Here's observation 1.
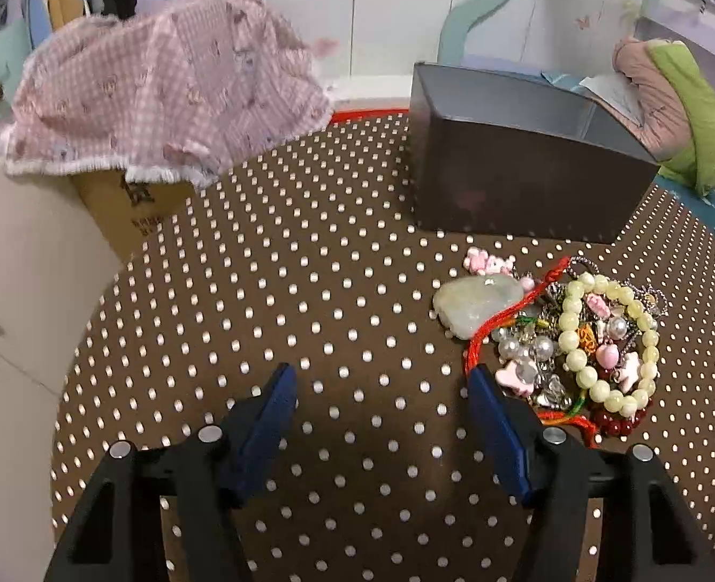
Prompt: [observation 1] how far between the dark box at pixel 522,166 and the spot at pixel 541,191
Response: 2.1 cm

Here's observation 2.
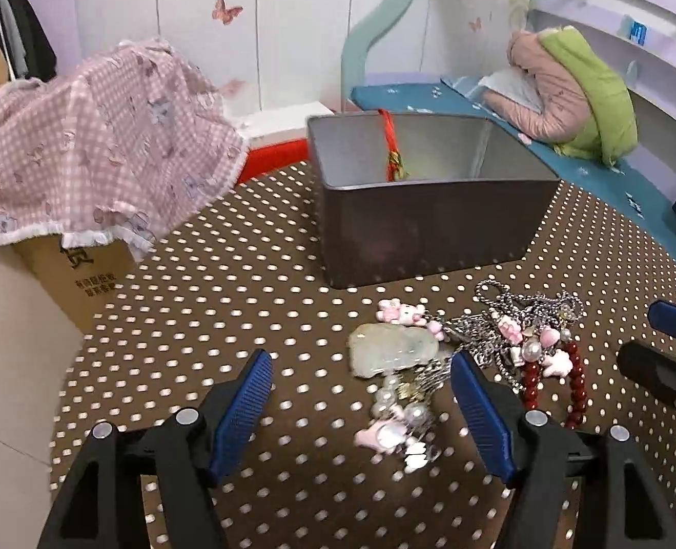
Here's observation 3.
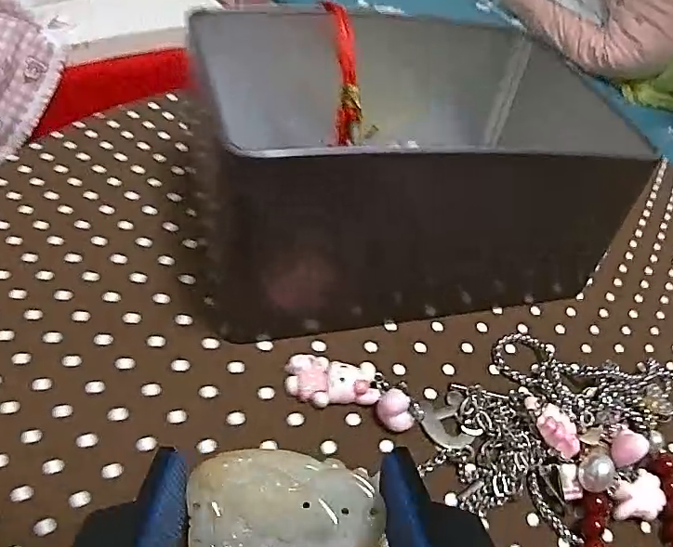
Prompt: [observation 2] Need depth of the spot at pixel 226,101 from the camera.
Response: 113.9 cm

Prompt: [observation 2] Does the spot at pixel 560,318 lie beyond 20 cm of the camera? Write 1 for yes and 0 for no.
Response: 0

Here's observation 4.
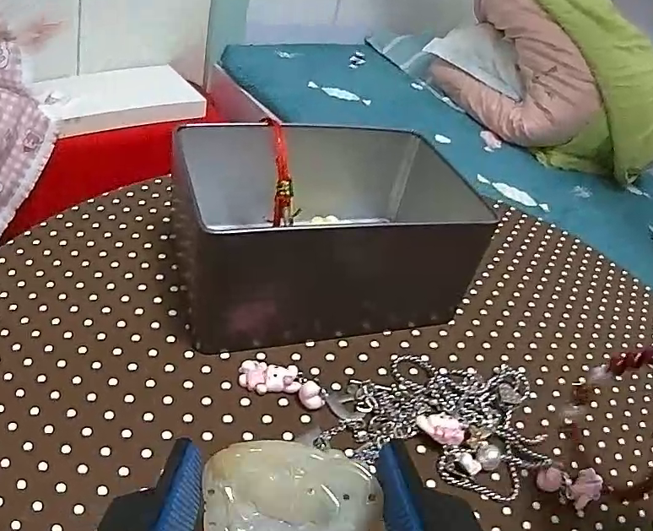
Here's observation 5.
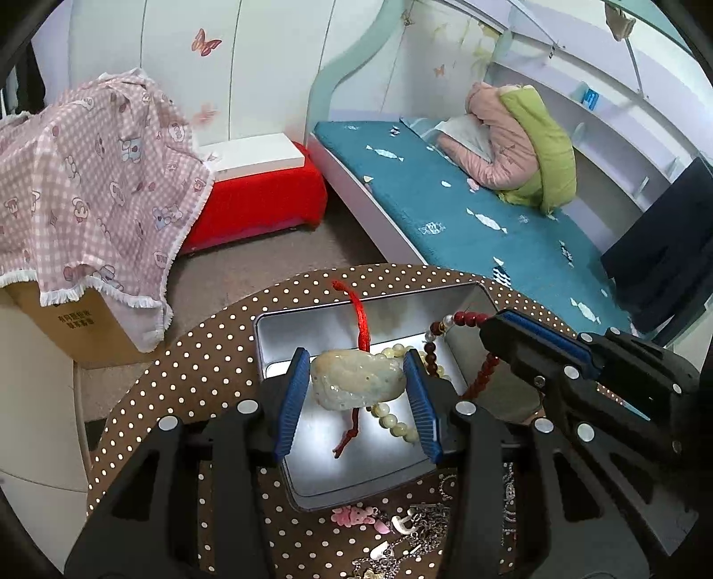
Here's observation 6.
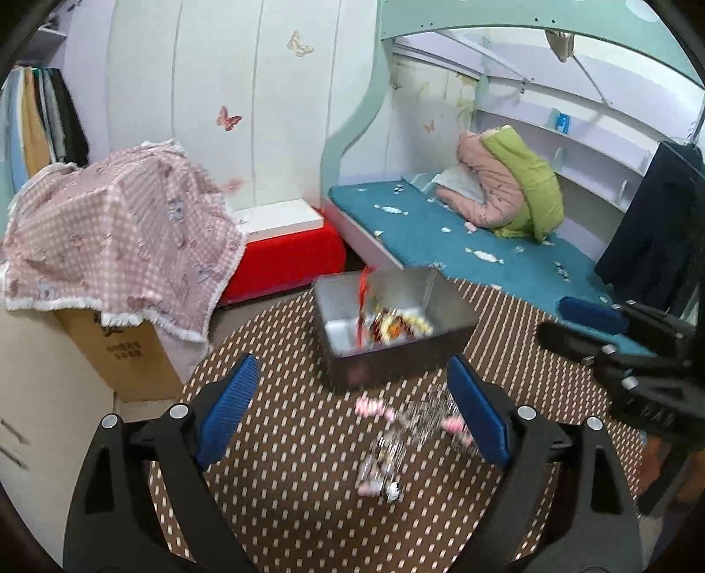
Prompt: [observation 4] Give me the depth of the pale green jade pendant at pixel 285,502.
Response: 10.8 cm

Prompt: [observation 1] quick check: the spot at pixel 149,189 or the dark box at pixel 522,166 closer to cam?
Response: The dark box at pixel 522,166

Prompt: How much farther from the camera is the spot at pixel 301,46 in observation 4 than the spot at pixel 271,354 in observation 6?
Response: 125.3 cm

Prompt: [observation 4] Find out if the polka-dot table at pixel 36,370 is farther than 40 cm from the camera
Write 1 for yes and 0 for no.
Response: 0

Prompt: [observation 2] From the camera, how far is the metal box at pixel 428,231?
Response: 15.8 cm

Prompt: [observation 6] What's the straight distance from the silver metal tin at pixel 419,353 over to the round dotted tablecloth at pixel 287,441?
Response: 13.8 cm

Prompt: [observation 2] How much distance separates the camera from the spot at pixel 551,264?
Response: 19.1 cm

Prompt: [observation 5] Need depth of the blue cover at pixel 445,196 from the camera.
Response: 93.4 cm

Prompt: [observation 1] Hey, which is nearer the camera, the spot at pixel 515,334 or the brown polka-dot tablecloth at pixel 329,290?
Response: The spot at pixel 515,334

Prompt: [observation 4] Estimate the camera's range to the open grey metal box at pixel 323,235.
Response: 20.3 cm

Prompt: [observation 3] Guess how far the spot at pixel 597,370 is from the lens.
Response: 18.4 cm

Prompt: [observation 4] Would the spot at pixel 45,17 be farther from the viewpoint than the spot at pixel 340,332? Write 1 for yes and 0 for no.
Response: 1

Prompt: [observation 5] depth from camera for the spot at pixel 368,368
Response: 11.7 cm

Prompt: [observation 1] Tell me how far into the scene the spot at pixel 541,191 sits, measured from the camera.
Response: 14.4 cm

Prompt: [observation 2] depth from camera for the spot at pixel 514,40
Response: 92.3 cm

